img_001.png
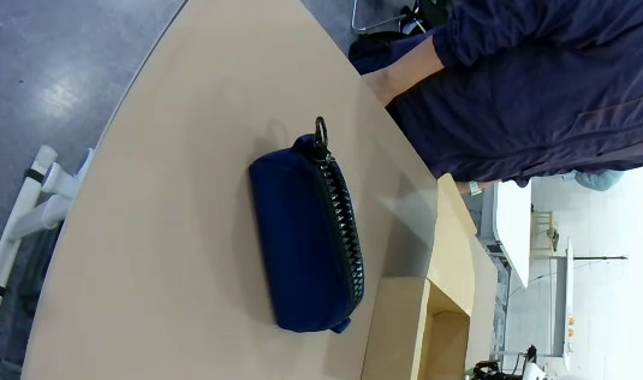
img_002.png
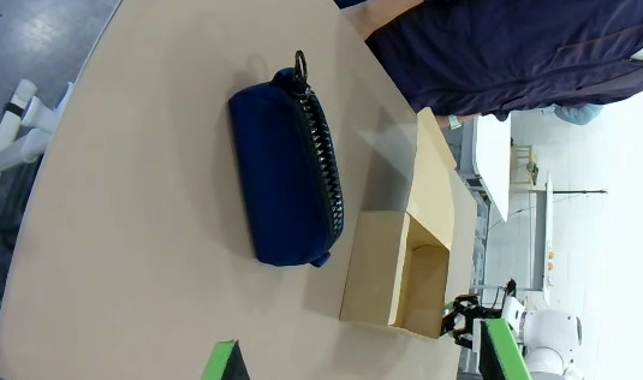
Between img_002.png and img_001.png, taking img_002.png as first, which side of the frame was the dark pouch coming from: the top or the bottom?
the top
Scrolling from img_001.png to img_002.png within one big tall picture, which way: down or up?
down
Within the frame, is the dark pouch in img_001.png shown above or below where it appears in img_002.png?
below
